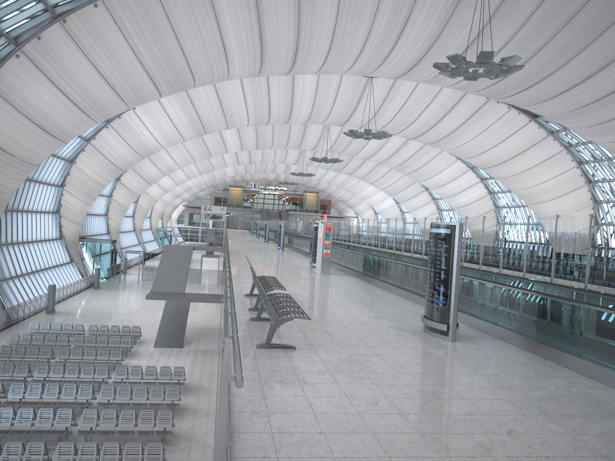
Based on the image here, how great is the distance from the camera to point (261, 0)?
25863 millimetres

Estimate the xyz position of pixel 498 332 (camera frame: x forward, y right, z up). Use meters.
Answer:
(8.95, 3.20, -1.72)

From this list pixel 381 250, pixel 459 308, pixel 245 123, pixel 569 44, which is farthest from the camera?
pixel 245 123

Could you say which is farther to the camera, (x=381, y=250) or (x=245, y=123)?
(x=245, y=123)

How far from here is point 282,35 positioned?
93.0 ft

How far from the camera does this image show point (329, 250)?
752 inches

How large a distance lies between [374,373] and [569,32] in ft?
93.6

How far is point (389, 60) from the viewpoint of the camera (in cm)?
3204

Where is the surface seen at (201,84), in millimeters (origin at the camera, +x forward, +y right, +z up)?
(32880, -6544, 9028)

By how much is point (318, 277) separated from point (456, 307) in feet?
32.0

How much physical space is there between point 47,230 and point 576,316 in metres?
43.1

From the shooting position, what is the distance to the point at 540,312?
798cm

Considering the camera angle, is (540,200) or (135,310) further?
(540,200)

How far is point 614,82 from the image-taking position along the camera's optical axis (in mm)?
31160

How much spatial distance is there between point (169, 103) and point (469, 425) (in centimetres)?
4220

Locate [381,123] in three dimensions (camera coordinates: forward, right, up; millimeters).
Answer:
(50862, 7026, 10180)

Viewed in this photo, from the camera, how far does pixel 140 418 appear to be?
1574 cm

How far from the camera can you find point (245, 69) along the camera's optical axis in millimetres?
31749

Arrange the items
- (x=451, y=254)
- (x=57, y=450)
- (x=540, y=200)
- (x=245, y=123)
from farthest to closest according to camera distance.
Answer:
(x=540, y=200) > (x=245, y=123) > (x=57, y=450) > (x=451, y=254)

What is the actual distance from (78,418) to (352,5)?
22154mm

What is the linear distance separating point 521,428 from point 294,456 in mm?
2175

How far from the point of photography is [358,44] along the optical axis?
29934 mm

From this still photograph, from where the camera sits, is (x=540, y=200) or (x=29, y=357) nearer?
(x=29, y=357)
